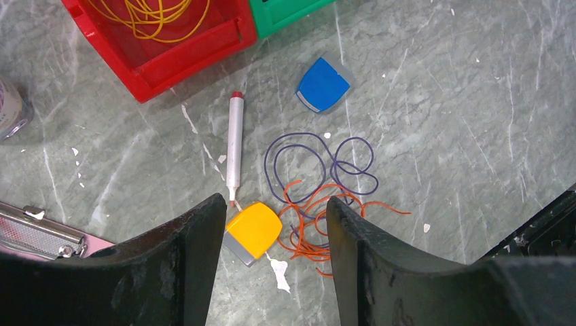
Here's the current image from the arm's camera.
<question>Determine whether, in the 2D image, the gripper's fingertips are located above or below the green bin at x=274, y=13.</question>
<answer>Below</answer>
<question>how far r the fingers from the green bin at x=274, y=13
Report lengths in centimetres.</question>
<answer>Approximately 18.9 centimetres</answer>
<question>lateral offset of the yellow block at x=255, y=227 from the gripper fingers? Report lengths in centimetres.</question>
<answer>Left: 2.4 centimetres</answer>
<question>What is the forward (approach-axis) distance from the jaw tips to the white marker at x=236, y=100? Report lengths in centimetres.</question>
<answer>Approximately 14.6 centimetres</answer>
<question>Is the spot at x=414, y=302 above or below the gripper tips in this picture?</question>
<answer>Below</answer>
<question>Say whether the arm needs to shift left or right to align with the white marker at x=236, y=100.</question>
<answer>Left</answer>
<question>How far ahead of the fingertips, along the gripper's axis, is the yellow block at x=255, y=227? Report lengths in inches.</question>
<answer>Approximately 1.8 inches</answer>
